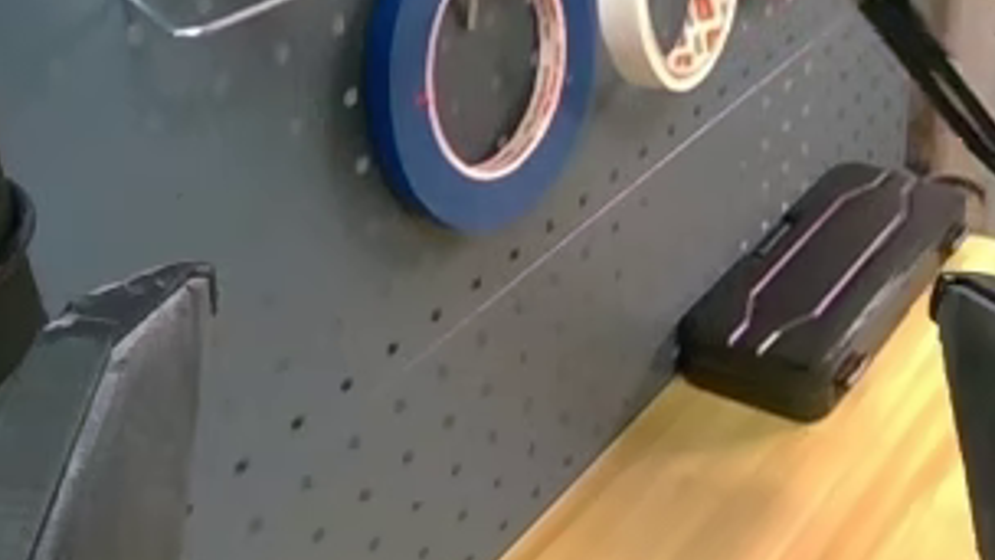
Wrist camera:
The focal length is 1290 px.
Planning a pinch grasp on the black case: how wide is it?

0.083 m or so.

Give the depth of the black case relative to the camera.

I'd estimate 0.625 m.

